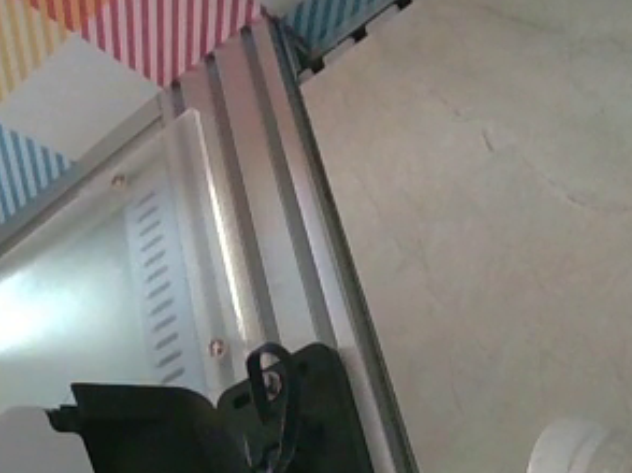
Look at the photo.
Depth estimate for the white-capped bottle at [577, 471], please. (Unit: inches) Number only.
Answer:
10.3
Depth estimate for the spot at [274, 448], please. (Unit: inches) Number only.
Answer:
14.8
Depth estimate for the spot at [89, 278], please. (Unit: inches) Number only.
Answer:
20.4
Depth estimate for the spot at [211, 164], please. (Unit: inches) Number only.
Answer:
18.9
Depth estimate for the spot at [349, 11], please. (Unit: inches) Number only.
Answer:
20.2
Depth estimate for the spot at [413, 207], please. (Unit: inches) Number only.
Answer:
15.4
